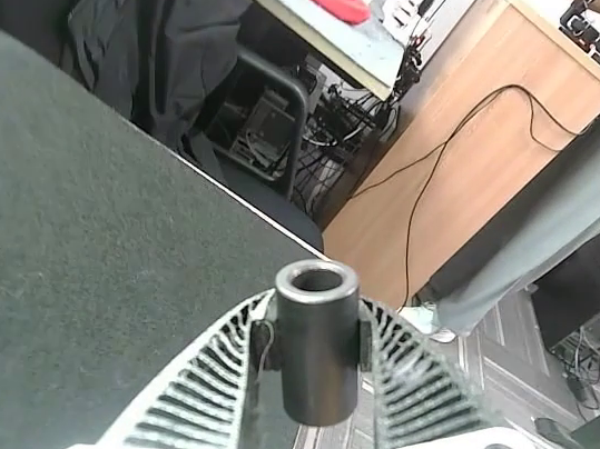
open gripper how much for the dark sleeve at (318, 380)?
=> 2.0 cm
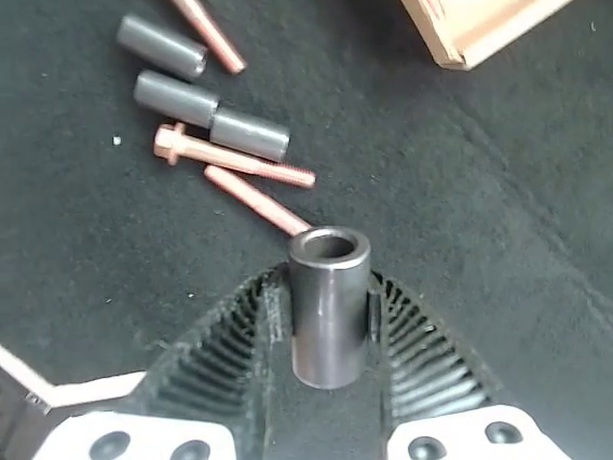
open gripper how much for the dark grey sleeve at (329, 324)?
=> 1.8 cm
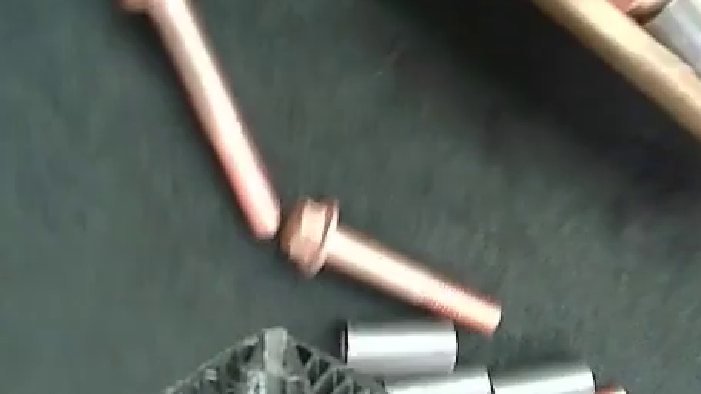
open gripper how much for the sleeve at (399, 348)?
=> 1.6 cm
